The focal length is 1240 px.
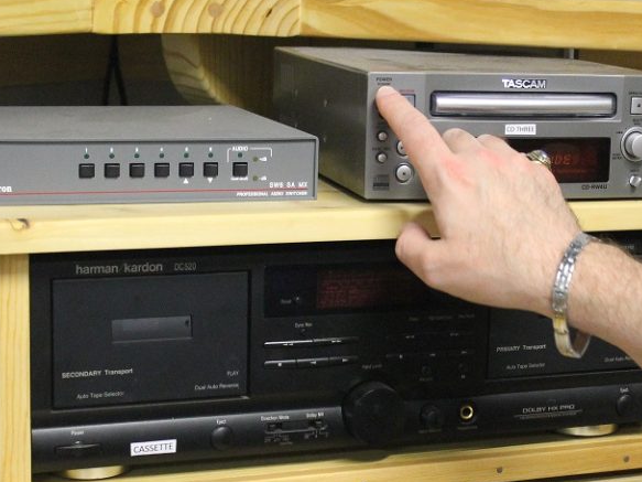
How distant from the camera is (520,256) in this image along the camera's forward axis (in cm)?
79

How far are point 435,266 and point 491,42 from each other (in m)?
0.29

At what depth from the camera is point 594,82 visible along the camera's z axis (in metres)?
0.91

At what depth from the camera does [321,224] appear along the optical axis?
856mm

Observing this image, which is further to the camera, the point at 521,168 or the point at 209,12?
the point at 209,12

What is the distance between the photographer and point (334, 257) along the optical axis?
2.92 ft

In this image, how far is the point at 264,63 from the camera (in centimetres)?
126

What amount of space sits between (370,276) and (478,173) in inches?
5.1

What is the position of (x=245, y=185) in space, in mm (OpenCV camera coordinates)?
(-53, -39, 874)

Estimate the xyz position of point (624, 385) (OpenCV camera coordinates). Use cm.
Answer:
(24, 11, 98)

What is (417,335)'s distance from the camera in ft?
3.01

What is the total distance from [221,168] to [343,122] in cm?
11

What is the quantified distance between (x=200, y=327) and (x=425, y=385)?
177 mm

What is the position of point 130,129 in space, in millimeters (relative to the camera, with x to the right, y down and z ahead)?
(-135, -79, 885)

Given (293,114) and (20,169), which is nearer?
(20,169)

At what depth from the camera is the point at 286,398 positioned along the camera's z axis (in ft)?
2.92

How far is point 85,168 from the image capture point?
2.76 feet

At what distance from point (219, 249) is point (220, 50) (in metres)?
0.38

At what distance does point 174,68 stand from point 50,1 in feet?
0.73

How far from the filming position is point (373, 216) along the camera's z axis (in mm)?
866

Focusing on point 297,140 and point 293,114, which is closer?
point 297,140
